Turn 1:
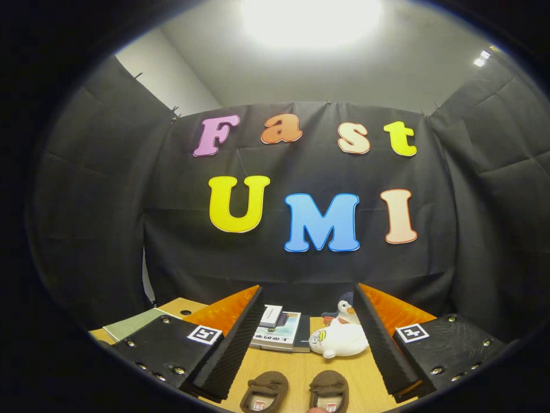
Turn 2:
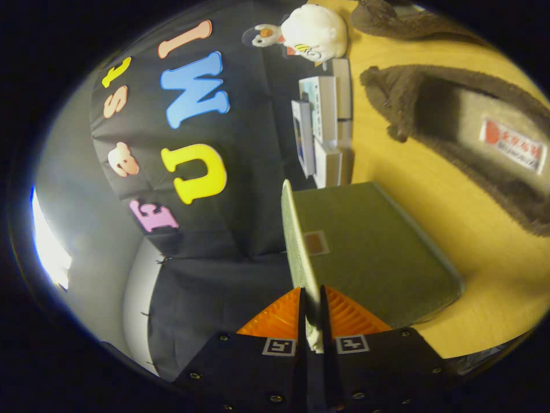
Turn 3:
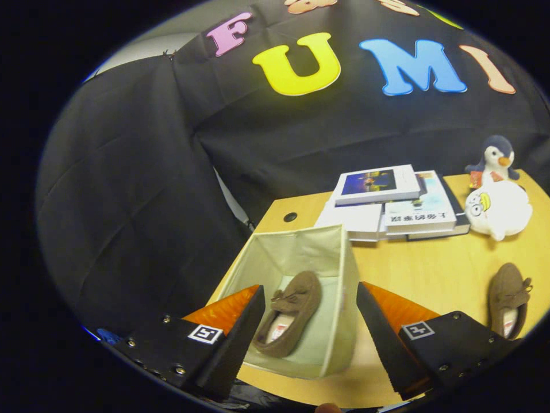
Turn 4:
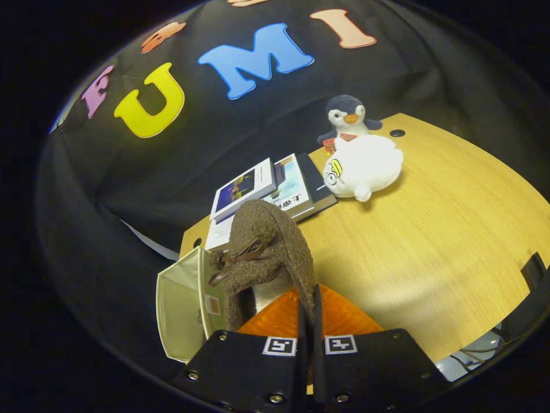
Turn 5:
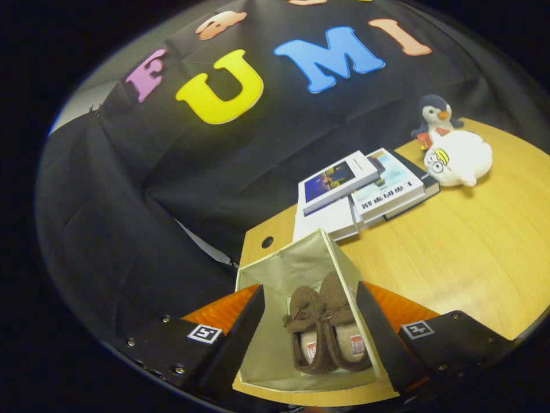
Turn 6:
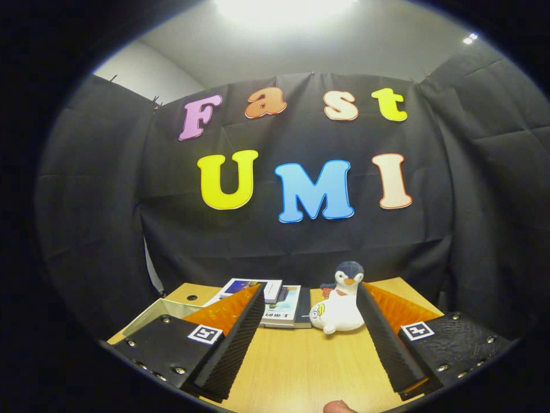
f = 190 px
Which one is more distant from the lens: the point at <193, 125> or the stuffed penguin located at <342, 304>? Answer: the point at <193, 125>
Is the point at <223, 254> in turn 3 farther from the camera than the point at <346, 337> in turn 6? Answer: yes
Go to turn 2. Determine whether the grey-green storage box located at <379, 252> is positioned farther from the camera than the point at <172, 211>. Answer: no
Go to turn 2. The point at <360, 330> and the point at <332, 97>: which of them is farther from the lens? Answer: the point at <332, 97>
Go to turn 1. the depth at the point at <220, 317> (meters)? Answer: 0.099 meters
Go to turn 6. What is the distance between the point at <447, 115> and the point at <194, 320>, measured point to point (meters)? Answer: 1.207 meters
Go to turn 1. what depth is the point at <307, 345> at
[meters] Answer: 0.432 meters
